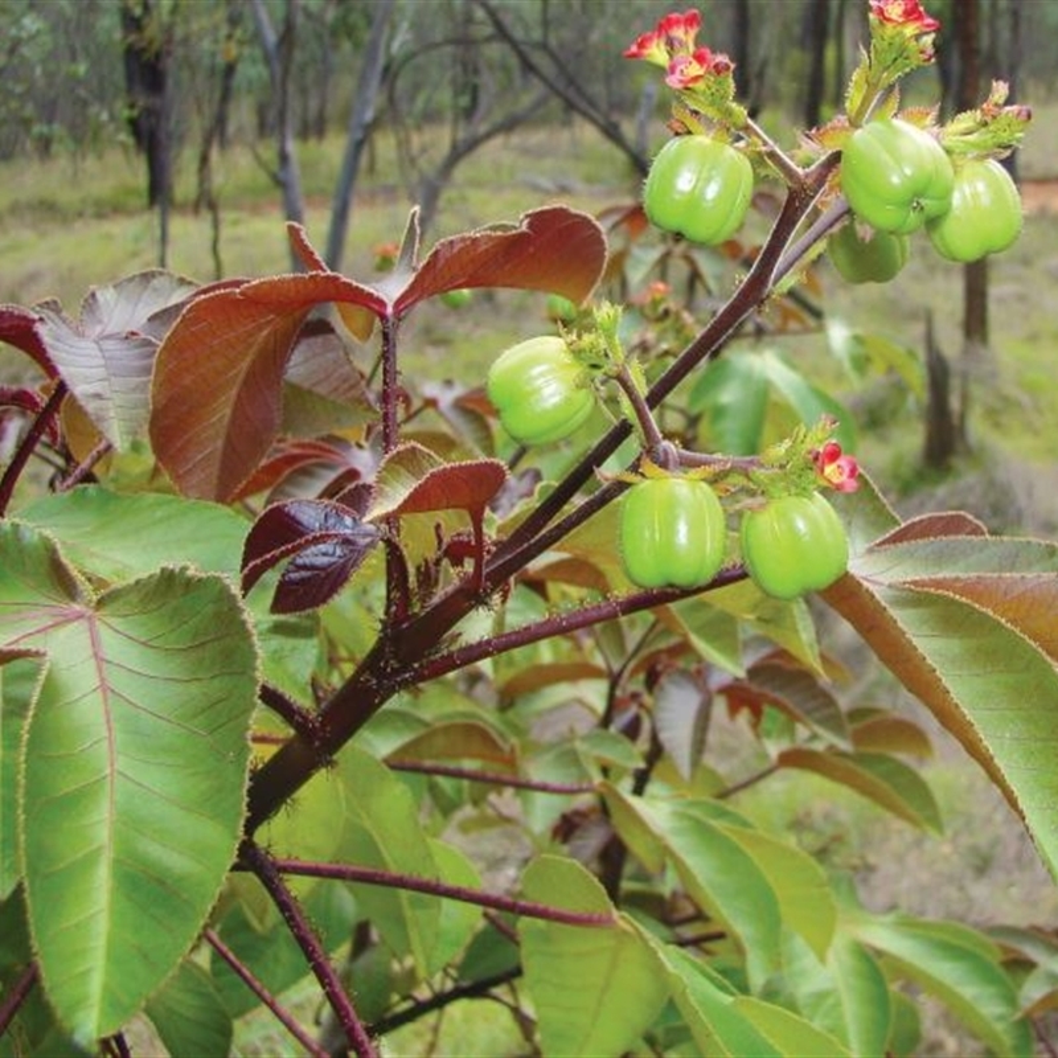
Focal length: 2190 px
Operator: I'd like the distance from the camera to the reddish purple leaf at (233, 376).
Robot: roughly 27.2 centimetres
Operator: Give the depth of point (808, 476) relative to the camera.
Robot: roughly 23.6 centimetres
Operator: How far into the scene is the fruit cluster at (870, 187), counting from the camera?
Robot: roughly 22.4 centimetres
